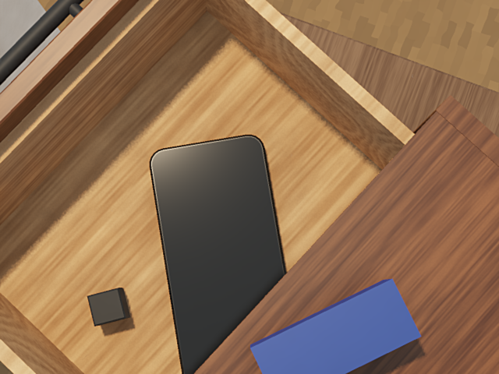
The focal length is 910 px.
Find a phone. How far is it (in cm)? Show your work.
Location: (215, 238)
Opposite edges: (165, 262), (280, 244)
Size in the image = sqrt((280 - 165)^2 + (262 - 244)^2) = 116 px
Actual size ≈ 7.5 cm
Distance = focal length * actual size / size in the image = 910 * 7.5 / 116 = 58.8 cm
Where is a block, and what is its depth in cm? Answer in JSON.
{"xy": [340, 334], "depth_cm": 42.7}
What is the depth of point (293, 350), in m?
0.426
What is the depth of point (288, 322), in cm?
45.7
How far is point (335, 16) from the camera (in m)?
1.645
